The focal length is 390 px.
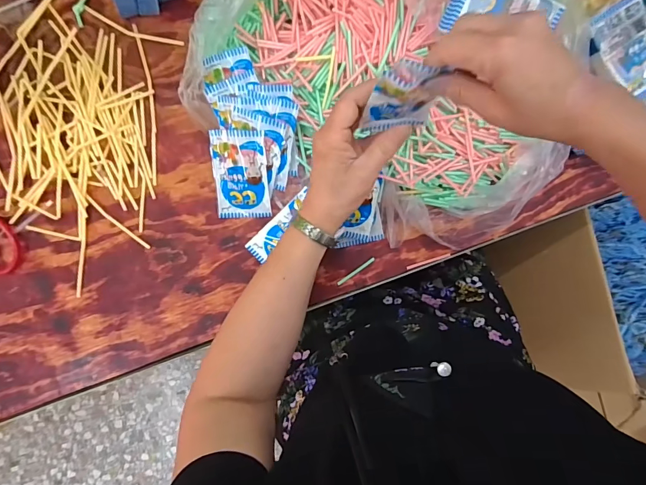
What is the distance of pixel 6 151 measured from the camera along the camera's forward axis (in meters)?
0.506

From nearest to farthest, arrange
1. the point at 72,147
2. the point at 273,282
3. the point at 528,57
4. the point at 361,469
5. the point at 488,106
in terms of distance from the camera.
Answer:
the point at 361,469 → the point at 528,57 → the point at 488,106 → the point at 273,282 → the point at 72,147

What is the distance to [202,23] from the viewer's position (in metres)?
0.431

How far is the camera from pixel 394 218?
49.6cm

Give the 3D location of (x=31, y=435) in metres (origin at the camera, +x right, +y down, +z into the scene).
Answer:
(-0.784, 0.529, 1.095)

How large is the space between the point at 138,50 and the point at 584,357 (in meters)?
0.831

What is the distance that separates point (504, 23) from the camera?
260mm

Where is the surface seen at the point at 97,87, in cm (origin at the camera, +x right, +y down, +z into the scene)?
(-26.3, -17.9, 50.3)

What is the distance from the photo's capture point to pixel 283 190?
50.8cm

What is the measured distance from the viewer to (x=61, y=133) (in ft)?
1.635

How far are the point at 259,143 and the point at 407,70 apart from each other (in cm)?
22.6

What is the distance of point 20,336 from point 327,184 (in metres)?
0.438

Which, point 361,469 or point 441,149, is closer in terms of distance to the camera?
point 361,469

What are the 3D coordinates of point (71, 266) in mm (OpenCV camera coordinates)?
(-305, 33, 509)

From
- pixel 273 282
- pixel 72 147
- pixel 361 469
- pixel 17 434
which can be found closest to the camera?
pixel 361 469

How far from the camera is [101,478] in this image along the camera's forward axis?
110.7 cm

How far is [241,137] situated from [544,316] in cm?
62.9

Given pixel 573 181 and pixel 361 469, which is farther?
pixel 573 181

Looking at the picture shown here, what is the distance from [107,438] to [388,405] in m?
1.146

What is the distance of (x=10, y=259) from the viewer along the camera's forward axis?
0.505 m

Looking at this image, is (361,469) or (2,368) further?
(2,368)

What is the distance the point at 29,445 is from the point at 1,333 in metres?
0.843

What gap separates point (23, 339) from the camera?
505 millimetres
